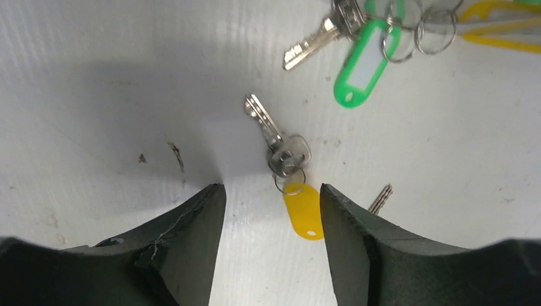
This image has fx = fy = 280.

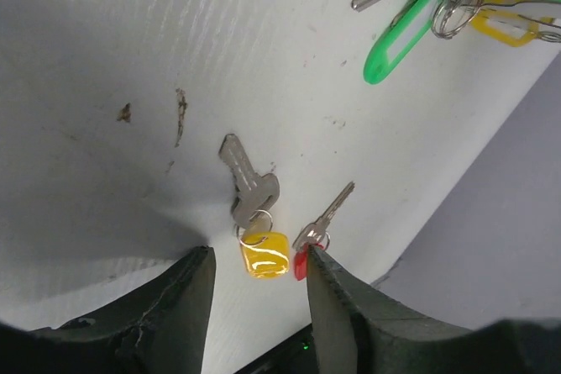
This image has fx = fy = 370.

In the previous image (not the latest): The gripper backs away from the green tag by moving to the left.
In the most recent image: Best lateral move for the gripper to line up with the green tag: right.
